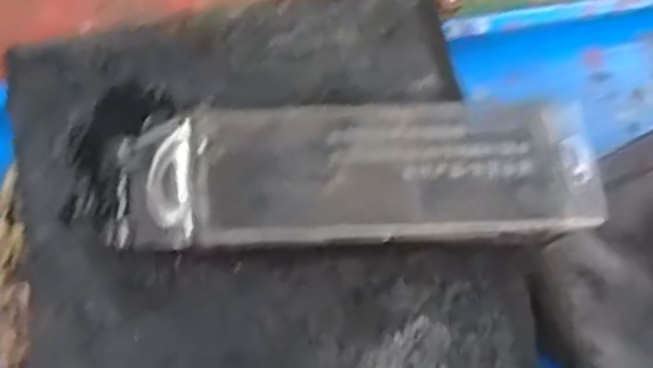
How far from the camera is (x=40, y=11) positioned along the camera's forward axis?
0.385 m

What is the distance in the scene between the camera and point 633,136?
0.371m

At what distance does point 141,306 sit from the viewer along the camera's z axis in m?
0.253

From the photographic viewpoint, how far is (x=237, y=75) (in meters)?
0.287

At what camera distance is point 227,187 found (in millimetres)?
252

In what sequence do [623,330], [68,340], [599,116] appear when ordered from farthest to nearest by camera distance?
1. [599,116]
2. [623,330]
3. [68,340]

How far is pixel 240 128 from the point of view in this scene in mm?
260

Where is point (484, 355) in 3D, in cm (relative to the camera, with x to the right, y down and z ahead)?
(4.8, 5.3, 25.7)

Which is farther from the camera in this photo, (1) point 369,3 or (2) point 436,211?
(1) point 369,3

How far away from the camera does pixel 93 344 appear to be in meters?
0.246

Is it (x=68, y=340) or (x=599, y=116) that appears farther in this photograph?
(x=599, y=116)

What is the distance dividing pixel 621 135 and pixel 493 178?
134 millimetres

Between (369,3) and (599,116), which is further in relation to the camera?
(599,116)

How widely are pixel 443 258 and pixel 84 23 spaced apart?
21.2cm

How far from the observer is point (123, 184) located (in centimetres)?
26.2

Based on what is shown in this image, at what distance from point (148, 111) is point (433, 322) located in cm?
11.7

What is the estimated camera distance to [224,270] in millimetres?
258

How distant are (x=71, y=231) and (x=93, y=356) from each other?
41 millimetres

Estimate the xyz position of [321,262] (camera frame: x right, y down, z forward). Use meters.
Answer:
(-0.002, 0.025, 0.263)

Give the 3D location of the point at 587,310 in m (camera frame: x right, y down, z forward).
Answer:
(0.094, 0.046, 0.309)

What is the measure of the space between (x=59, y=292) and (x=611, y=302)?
7.65 inches

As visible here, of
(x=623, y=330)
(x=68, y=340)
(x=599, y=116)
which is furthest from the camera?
(x=599, y=116)

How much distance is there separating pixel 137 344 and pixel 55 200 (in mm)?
55
